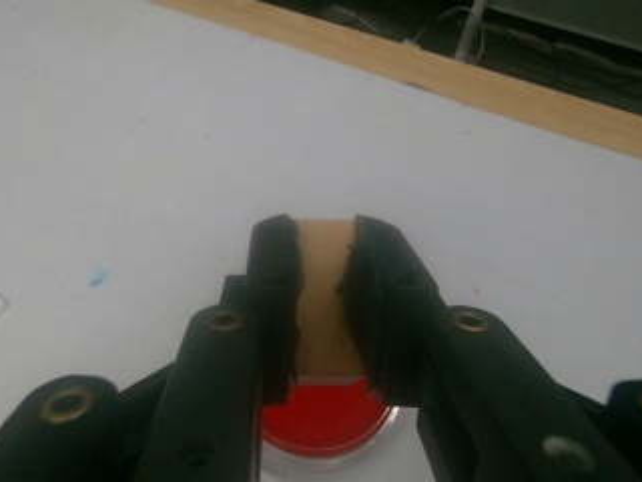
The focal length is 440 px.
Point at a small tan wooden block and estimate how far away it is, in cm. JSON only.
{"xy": [326, 356], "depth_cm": 8.8}
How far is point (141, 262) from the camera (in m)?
0.245
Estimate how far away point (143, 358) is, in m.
0.211
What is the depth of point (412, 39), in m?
1.587
